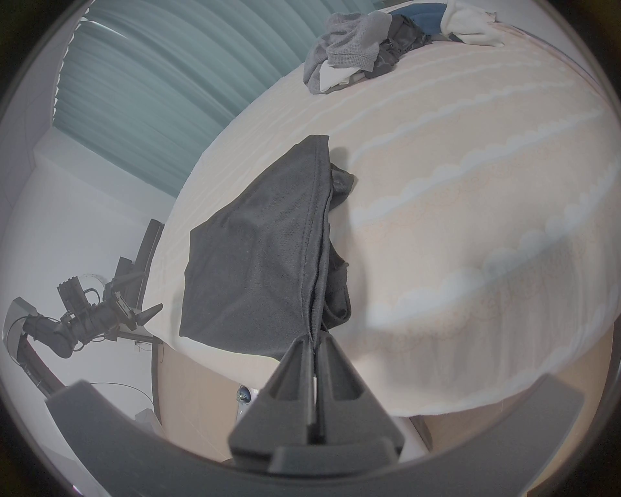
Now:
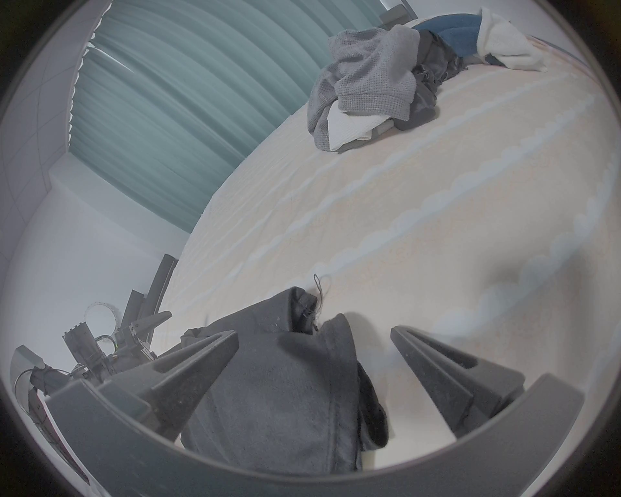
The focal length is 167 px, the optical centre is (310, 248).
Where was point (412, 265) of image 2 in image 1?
[363, 125]
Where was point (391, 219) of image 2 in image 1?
[354, 113]
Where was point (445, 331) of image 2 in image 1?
[379, 140]
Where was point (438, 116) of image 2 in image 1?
[394, 70]
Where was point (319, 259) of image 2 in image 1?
hidden
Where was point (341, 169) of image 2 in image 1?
[327, 101]
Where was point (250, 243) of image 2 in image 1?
[256, 155]
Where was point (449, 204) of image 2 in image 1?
[385, 103]
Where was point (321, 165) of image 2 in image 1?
[313, 102]
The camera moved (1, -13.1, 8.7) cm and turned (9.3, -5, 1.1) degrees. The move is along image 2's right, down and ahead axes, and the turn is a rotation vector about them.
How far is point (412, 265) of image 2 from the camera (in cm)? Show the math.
In image 1: (363, 125)
Lens distortion: too large to triangulate
Depth by eye ≈ 9.6 cm
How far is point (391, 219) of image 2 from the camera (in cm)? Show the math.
In image 1: (354, 113)
Lens distortion: too large to triangulate
Depth by eye ≈ 12.2 cm
